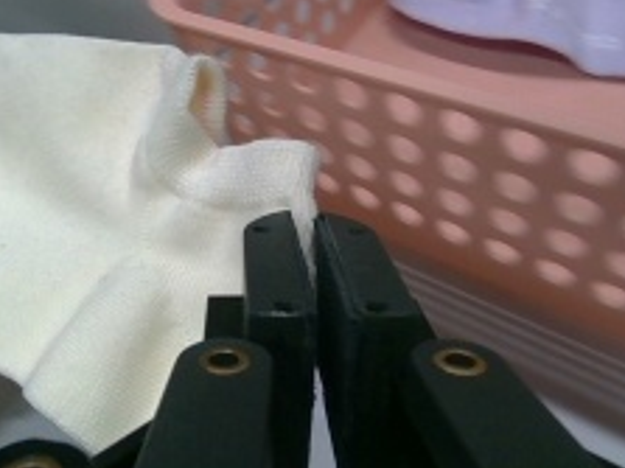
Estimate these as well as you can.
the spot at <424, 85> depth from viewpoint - 14 cm
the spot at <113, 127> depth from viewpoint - 13 cm
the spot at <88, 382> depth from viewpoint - 9 cm
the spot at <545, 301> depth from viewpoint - 19 cm
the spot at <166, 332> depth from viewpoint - 10 cm
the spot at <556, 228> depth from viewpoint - 16 cm
